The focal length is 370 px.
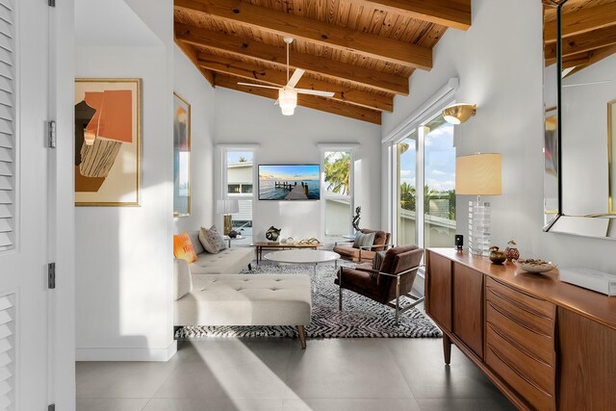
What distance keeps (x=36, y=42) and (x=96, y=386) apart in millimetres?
2140

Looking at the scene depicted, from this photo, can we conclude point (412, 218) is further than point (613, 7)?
Yes

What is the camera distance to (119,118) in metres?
2.88

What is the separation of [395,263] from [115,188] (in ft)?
8.15

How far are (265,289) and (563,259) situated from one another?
230cm

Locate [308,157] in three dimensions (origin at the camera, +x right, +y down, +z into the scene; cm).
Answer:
(1, -98, 746)

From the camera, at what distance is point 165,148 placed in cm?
288

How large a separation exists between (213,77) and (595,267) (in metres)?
6.81

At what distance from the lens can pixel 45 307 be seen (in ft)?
4.75

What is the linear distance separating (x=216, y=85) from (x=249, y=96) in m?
0.69

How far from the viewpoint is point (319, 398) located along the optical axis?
7.50 feet

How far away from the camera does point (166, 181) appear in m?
2.86

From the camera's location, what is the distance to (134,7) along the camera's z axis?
2.38 meters

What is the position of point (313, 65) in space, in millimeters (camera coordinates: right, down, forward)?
(76, -2000, 5270)

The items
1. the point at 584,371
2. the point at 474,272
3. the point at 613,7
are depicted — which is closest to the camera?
the point at 584,371

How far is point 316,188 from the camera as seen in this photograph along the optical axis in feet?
24.5

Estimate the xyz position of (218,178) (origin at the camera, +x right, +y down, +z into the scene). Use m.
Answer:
(-1.80, -0.54, 7.43)

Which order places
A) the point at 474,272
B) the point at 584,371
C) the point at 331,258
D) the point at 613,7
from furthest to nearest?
the point at 331,258 → the point at 474,272 → the point at 613,7 → the point at 584,371

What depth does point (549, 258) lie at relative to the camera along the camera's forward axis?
2174 mm

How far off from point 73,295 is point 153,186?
54.2 inches

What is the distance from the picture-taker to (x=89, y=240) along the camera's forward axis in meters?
2.82

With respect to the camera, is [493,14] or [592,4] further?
[493,14]

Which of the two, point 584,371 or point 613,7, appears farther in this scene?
point 613,7
